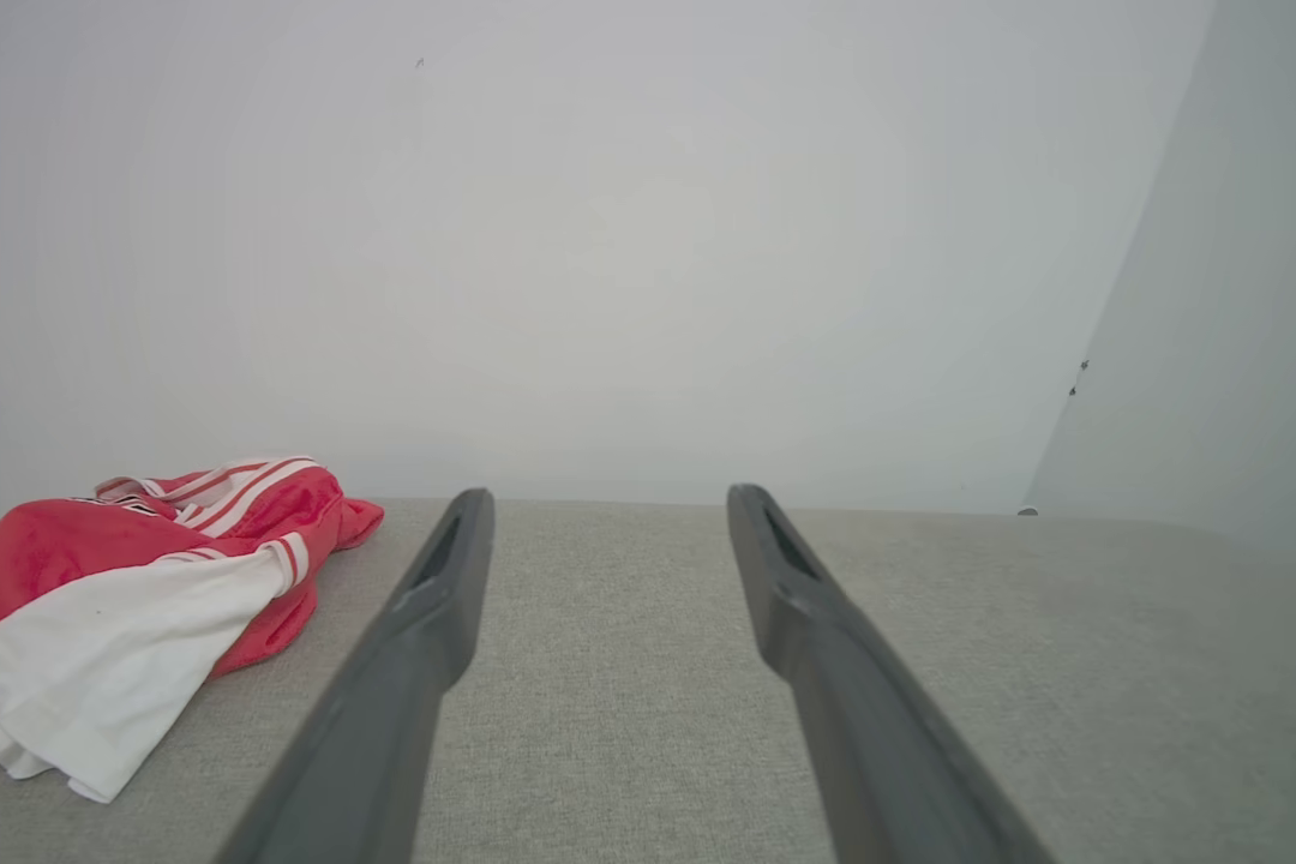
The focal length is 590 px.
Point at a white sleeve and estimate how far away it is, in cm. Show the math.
Pixel: (90, 667)
Edges: (52, 591), (187, 702)
Apparent size = √((187 − 52)² + (702 − 591)²) = 175 px
Real size ≈ 7.6 cm
Depth = focal length × real size / apparent size = 590 × 7.6 / 175 = 25.6 cm
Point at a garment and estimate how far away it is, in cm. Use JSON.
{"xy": [42, 664], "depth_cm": 23.8}
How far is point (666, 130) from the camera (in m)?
0.539
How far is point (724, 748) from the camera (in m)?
0.272
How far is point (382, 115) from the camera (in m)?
0.499
